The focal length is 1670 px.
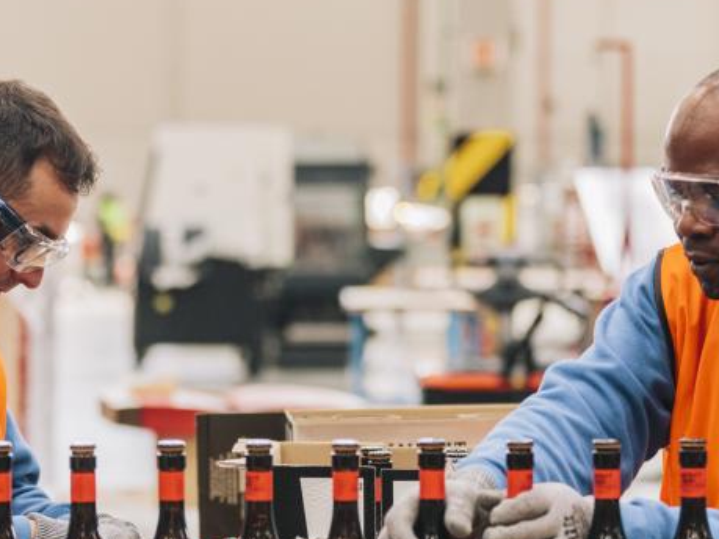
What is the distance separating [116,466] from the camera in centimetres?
968

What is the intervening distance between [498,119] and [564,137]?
1233cm

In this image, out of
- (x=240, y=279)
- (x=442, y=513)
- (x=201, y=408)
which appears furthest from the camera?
(x=240, y=279)

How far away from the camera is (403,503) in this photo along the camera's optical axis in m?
1.94

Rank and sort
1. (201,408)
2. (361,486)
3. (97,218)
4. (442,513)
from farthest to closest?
(97,218) > (201,408) > (361,486) > (442,513)

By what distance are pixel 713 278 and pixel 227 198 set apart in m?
11.6

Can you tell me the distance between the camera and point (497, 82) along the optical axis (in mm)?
11412

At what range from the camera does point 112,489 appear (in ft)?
25.8

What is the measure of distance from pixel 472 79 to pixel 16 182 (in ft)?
30.0

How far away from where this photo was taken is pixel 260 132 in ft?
46.3

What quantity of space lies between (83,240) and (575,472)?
21093 millimetres

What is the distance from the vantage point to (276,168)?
1387 cm

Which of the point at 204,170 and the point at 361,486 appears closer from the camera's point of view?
the point at 361,486

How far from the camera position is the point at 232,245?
1367cm

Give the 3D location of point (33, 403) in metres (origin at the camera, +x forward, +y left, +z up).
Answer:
(7.62, 1.47, -0.60)

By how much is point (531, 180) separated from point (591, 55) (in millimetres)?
1966

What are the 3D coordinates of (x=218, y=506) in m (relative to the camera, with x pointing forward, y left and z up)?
(2.93, 0.25, -0.41)

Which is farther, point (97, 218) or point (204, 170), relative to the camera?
point (97, 218)

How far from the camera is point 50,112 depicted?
2476 millimetres

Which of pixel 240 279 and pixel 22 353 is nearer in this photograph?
pixel 22 353

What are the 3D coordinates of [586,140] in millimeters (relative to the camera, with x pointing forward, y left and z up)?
(23069, -3146, 1791)

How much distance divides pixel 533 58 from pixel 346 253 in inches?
362

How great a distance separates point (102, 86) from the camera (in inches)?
923
